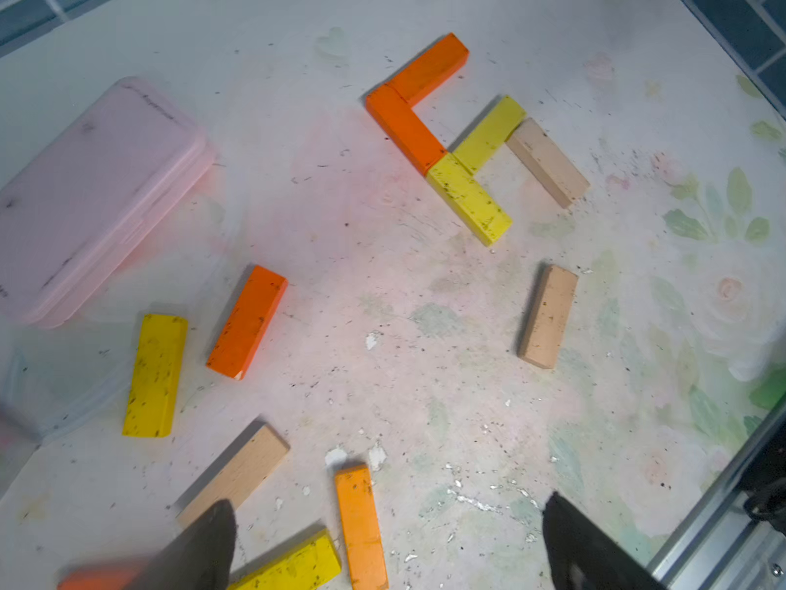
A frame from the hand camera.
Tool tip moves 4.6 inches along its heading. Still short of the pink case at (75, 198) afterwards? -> Yes
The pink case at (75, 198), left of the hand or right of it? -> Left
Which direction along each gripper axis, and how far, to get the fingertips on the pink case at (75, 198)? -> 9.5 inches left, 1.9 inches up, 8.0 inches forward
